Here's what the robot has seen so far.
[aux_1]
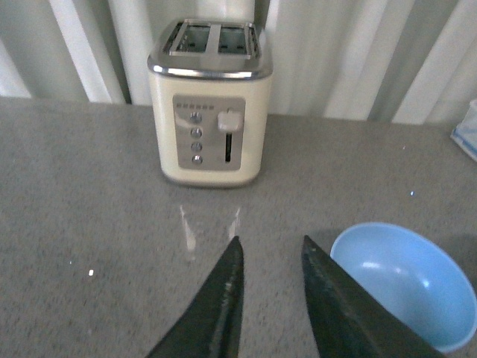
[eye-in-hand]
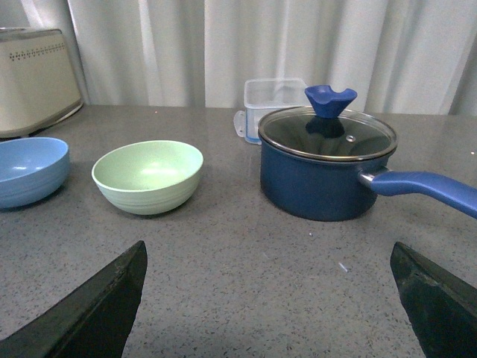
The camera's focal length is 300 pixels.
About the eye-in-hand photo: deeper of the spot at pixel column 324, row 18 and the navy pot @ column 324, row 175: The spot at pixel column 324, row 18.
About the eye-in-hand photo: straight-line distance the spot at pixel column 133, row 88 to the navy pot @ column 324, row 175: 61.7 centimetres.
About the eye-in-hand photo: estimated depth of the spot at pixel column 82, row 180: 44.1 centimetres.
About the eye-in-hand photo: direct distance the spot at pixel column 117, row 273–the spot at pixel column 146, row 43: 70.3 centimetres.
